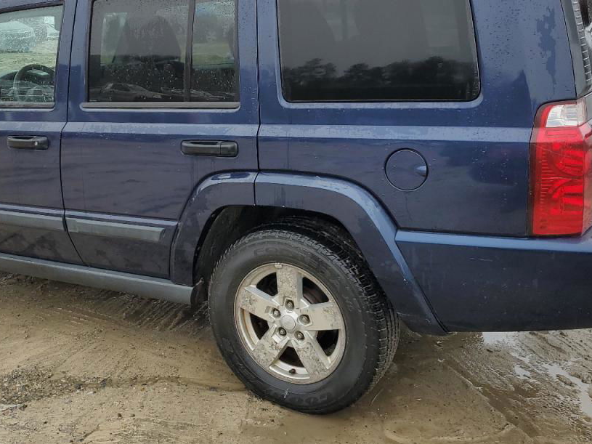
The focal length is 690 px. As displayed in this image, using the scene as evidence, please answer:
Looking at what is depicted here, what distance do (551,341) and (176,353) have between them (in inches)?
75.5

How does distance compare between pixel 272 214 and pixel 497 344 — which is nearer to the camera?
pixel 272 214

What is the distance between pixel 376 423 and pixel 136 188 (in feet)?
4.78

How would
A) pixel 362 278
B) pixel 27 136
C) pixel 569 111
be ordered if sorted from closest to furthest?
pixel 569 111, pixel 362 278, pixel 27 136

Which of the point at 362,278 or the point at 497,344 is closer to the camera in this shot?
the point at 362,278

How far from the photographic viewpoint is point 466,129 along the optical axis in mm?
2471

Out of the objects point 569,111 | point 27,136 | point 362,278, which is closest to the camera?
point 569,111

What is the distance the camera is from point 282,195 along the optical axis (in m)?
2.80

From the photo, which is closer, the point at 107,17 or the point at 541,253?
the point at 541,253

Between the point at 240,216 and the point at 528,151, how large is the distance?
4.16 feet

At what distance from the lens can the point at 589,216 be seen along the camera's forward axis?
250cm

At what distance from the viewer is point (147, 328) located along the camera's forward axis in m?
3.82

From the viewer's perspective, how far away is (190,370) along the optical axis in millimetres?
3394

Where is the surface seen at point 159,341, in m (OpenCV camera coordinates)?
(-0.73, 0.63, 3.68)

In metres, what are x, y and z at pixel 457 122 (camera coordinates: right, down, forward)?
(0.57, -0.35, 2.49)

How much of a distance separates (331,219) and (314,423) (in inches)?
33.7

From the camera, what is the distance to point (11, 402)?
313 cm

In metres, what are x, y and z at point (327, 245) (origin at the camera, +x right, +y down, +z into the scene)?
(0.13, 0.09, 2.85)

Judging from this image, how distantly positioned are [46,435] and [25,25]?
204 cm

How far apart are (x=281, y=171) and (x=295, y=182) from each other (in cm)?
9

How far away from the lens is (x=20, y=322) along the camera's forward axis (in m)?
3.92

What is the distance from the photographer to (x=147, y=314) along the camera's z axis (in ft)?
13.1

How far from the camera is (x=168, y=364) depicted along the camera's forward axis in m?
3.45
